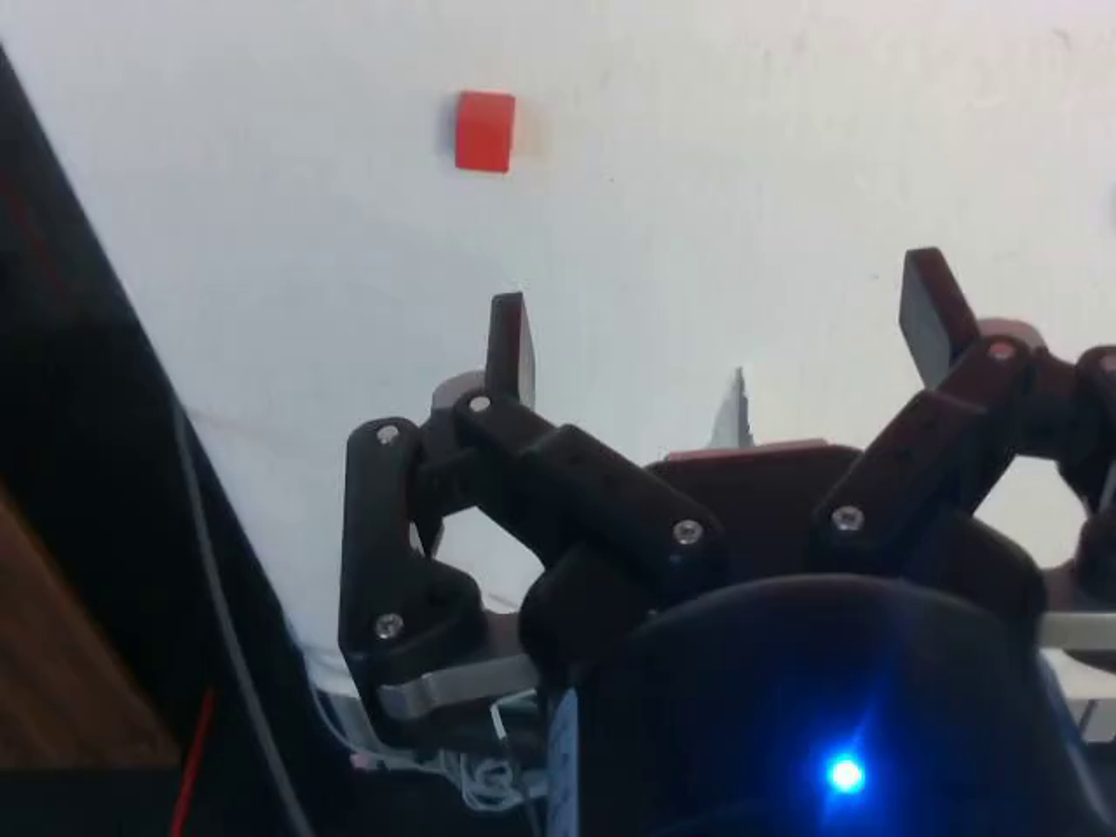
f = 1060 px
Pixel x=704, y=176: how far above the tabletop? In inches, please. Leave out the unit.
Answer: 0.0
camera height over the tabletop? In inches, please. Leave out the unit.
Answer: 20.4
